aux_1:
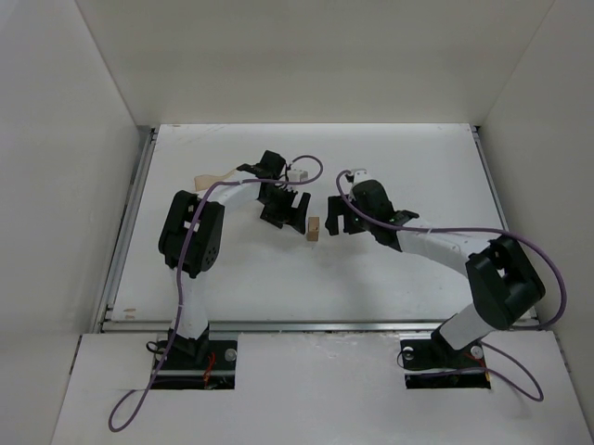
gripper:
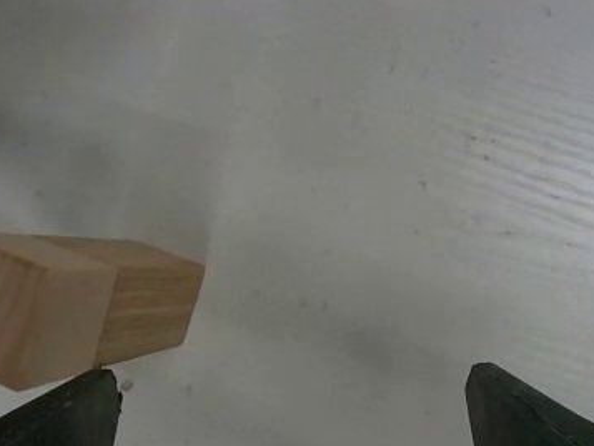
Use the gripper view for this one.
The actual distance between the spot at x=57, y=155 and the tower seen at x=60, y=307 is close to 11.0 centimetres.
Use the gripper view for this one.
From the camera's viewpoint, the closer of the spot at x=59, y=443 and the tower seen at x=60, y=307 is the spot at x=59, y=443.
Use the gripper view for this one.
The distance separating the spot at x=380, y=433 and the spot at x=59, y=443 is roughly 12.5 centimetres.
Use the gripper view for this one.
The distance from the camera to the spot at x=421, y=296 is 21.1 centimetres.
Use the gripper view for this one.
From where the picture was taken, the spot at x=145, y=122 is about 24.0 centimetres away.
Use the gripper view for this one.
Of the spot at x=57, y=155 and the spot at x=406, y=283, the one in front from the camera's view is the spot at x=406, y=283.
